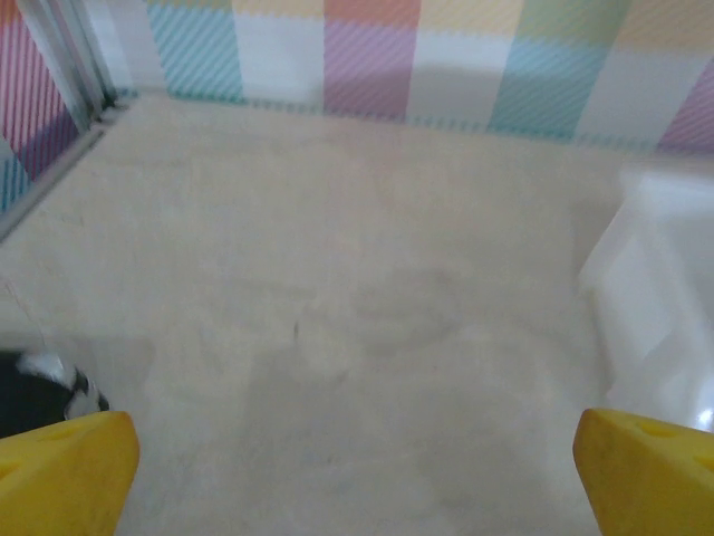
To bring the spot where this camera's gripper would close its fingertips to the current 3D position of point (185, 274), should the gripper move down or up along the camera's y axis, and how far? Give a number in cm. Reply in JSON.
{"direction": "up", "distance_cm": 3.2}

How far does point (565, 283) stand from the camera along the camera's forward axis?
30.7 centimetres

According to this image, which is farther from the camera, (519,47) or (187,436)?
(519,47)

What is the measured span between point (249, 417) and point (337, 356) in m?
0.06

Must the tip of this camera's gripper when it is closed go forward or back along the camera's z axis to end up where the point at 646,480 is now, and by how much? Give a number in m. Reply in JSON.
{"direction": "back", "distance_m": 0.021}

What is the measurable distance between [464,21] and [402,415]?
342mm

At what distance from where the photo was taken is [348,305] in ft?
0.94

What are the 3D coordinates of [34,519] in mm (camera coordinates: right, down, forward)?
(-47, 37, 65)

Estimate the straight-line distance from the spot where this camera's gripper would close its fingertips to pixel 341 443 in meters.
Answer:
0.15

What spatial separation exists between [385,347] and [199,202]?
7.54 inches

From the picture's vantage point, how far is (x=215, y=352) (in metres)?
0.26

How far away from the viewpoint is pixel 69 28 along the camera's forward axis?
0.42 metres

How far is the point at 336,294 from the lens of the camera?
293 millimetres

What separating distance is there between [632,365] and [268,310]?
22.3cm

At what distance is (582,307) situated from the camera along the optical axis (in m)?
0.29

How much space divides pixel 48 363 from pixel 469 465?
0.662 feet

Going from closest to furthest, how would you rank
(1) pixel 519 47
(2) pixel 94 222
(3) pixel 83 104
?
1. (2) pixel 94 222
2. (1) pixel 519 47
3. (3) pixel 83 104

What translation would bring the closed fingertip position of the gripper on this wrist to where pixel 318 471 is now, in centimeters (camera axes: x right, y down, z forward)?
(-1.7, 6.6, 12.6)

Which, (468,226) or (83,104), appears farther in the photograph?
(83,104)

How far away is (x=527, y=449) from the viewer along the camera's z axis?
0.23m

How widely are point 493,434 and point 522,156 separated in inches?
10.83

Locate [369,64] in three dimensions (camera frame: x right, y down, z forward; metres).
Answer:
(0.019, -0.200, 0.424)

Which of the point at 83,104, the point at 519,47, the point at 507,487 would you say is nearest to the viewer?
the point at 507,487

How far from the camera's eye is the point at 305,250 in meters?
0.32

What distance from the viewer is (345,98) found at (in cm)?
45.3

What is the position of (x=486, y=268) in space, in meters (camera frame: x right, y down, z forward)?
(0.098, -0.001, 0.313)
